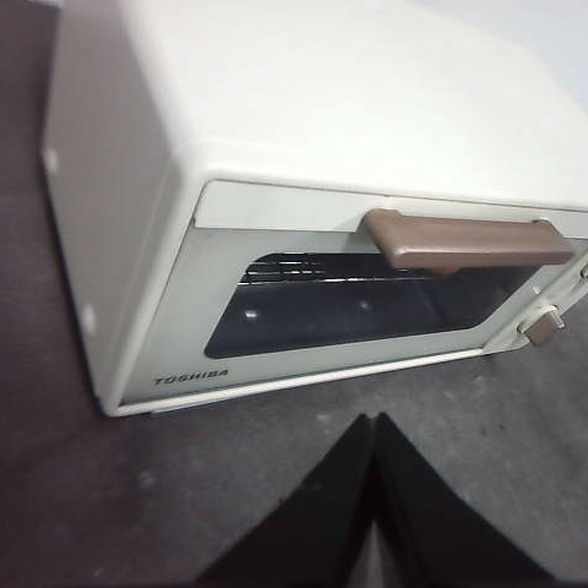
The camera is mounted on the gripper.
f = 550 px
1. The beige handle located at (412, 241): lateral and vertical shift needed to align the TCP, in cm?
1.5 centimetres to the right, 0.9 centimetres up
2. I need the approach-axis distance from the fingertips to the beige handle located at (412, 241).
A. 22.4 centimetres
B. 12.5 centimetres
B
